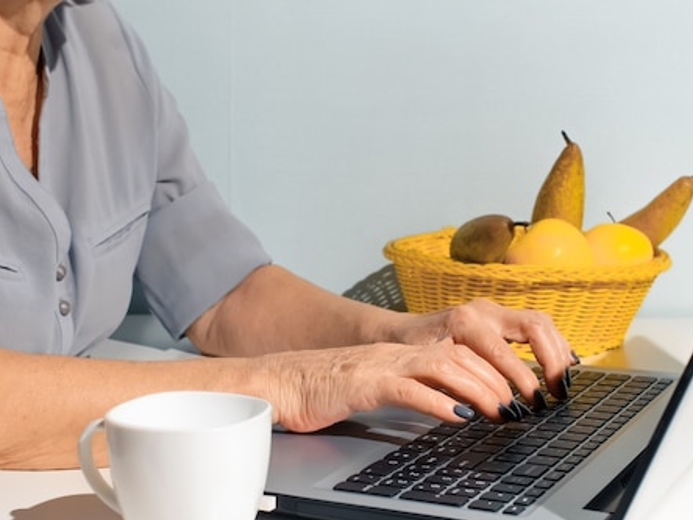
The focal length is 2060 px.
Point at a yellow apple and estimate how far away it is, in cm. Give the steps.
Pixel: (551, 245)
Endpoints: (508, 249), (589, 245)
Size in the image = √((589 - 508)² + (249 - 245)²) = 81 px
Actual size ≈ 7.0 cm
Distance = focal length · actual size / size in the image = 2060 · 7.0 / 81 = 178.0 cm
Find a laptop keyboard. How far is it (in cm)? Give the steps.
Pixel: (509, 450)
Endpoints: (341, 491), (668, 381)
Size in the image = √((668 - 341)² + (491 - 381)²) = 345 px
Actual size ≈ 23.2 cm
Distance = focal length · actual size / size in the image = 2060 · 23.2 / 345 = 138.5 cm
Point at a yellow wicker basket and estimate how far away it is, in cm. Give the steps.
Pixel: (528, 289)
Endpoints: (384, 252), (637, 308)
Size in the image = √((637 - 384)² + (308 - 252)²) = 259 px
Actual size ≈ 22.6 cm
Distance = focal length · actual size / size in the image = 2060 · 22.6 / 259 = 179.8 cm
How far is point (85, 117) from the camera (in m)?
1.714
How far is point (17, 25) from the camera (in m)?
1.639
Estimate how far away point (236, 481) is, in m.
1.213
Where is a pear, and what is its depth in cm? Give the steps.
Pixel: (564, 188)
Endpoints: (556, 216), (575, 142)
Size in the image = √((575 - 556)² + (216 - 142)²) = 76 px
Actual size ≈ 7.0 cm
Distance = focal length · actual size / size in the image = 2060 · 7.0 / 76 = 189.7 cm
